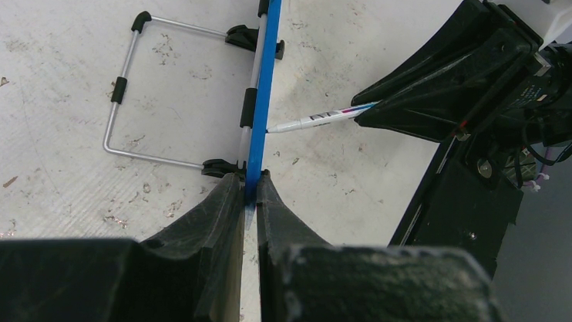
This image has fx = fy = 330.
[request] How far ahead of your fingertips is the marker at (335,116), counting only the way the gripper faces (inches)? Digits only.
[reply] 4.7
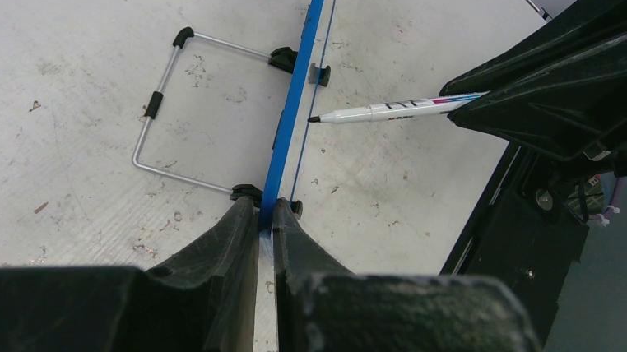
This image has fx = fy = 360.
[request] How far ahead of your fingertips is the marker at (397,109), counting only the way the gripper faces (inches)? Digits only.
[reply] 2.7
